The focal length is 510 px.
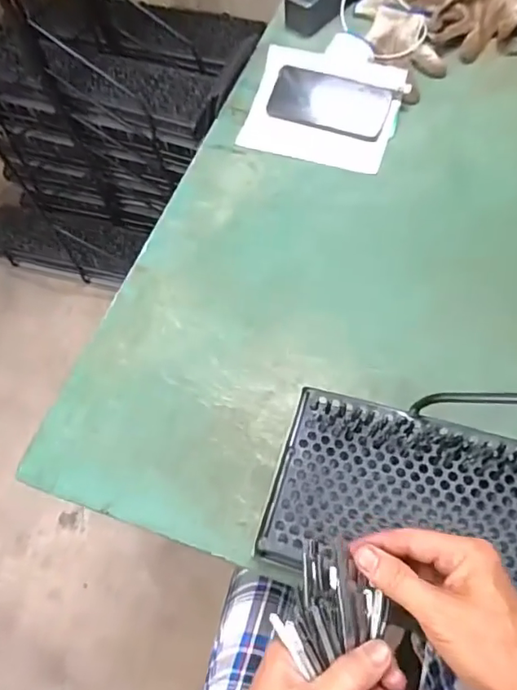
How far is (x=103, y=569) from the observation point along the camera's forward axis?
1.025m

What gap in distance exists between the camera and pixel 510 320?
552 millimetres

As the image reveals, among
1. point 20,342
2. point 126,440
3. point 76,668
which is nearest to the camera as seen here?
point 126,440

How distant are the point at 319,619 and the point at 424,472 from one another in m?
0.152

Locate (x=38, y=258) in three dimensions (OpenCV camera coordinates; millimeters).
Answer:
(-578, -228, 1352)

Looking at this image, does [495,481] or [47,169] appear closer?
[495,481]

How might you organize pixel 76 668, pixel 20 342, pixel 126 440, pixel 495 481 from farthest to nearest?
pixel 20 342, pixel 76 668, pixel 126 440, pixel 495 481

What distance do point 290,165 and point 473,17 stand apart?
15.96 inches

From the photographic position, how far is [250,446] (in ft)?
1.651

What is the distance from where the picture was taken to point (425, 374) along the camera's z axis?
52.6cm

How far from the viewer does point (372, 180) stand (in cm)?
67.6

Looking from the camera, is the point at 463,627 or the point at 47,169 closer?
the point at 463,627

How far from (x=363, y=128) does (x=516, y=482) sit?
51.4 centimetres

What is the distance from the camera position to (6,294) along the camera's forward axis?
54.12 inches

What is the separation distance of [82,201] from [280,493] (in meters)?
1.164

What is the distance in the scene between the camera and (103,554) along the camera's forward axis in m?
1.039

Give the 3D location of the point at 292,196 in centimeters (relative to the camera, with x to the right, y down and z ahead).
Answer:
(4.4, -19.4, 67.0)

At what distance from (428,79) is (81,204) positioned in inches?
37.05

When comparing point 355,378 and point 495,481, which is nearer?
point 495,481

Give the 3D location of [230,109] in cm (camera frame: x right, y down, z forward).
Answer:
(-4.1, -34.3, 75.1)

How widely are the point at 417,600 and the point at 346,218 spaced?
0.467 m

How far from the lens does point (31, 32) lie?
0.958 metres

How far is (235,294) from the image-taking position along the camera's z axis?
59.7cm
